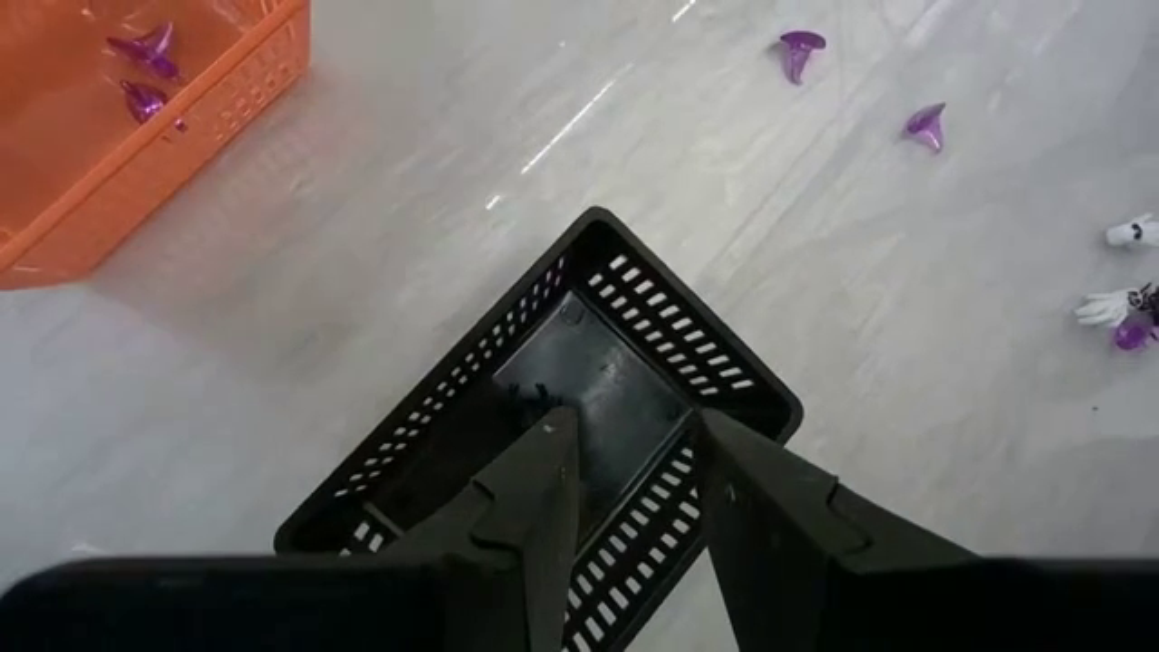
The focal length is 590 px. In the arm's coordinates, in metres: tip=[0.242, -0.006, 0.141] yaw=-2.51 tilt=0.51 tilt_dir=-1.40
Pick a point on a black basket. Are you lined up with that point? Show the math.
Black basket: at (602, 341)
Spot straight below the gripper: (526, 412)
Gap right in the picture ≈ 0.032 m
Gap up in the picture ≈ 0.031 m
Picture right, in the arm's axes = (cos(yaw), sin(yaw)) = (cos(-2.51), sin(-2.51)) = (-0.807, -0.590)
Picture up, in the arm's axes = (-sin(yaw), cos(yaw)) = (0.590, -0.807)
Move = gap right × picture right + gap up × picture up = 0.032 × (-0.807, -0.590) + 0.031 × (0.590, -0.807) = (-0.008, -0.044) m
Target = tip + move = (0.242, -0.006) + (-0.008, -0.044) = (0.234, -0.050) m
Length of the move = √((-0.008)² + (-0.044)²) = 0.045 m
Lined up (within 0.02 m)? 0.045 ≥ 0.02, so no
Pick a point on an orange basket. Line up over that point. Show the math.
Orange basket: at (58, 156)
Spot straight below the gripper: (526, 412)
Gap right in the picture ≈ -0.178 m
Gap up in the picture ≈ 0.097 m
Picture right, in the arm's axes = (cos(yaw), sin(yaw)) = (cos(-2.51), sin(-2.51)) = (-0.807, -0.590)
Picture up, in the arm's axes = (-sin(yaw), cos(yaw)) = (0.590, -0.807)
Move = gap right × picture right + gap up × picture up = -0.178 × (-0.807, -0.590) + 0.097 × (0.590, -0.807) = (0.201, 0.027) m
Target = tip + move = (0.242, -0.006) + (0.201, 0.027) = (0.443, 0.021) m
Length of the move = √(0.201² + 0.027²) = 0.203 m
Lined up to begin with (within 0.02 m)? 0.203 ≥ 0.02, so no
